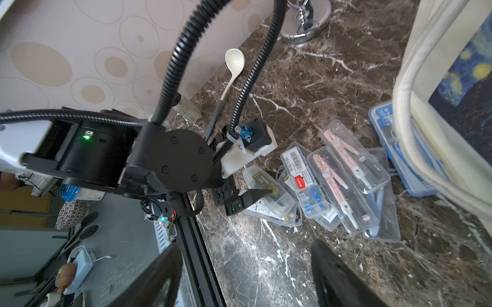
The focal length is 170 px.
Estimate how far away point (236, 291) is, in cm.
33.3
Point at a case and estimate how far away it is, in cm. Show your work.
Position in the image: (369, 176)
Endpoints: (329, 123), (378, 188)
Apparent span = √((378 − 329)² + (188 − 123)²) = 81 px
Real span ≈ 13.6 cm
Distance = focal length × real span ÷ apparent span = 170 × 13.6 ÷ 81 = 28.5 cm
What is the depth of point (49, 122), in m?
0.172
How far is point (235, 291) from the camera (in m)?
0.333
